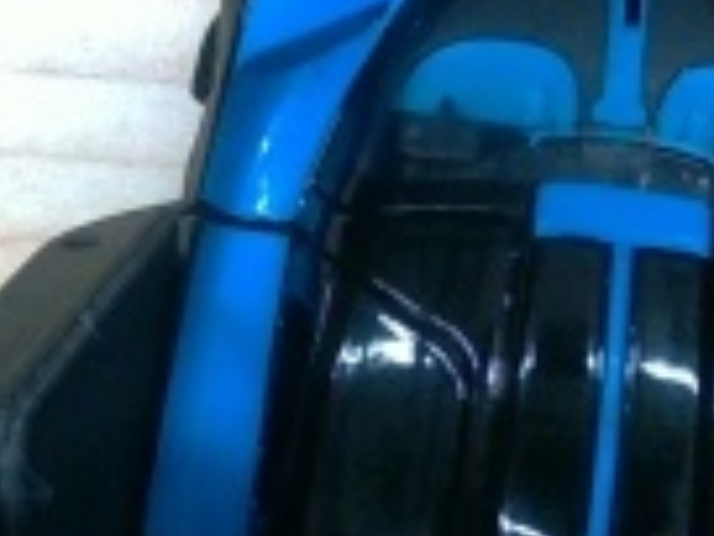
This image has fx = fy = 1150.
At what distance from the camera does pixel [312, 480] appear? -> Looks like 7.9 cm.
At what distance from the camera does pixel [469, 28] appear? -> Looks like 8.4 cm.
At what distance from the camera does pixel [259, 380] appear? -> Looks like 7.9 cm.
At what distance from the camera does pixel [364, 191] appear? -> Looks like 8.3 cm.
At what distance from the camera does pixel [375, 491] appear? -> Looks like 7.8 cm.
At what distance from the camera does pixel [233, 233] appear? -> Looks like 8.1 cm.
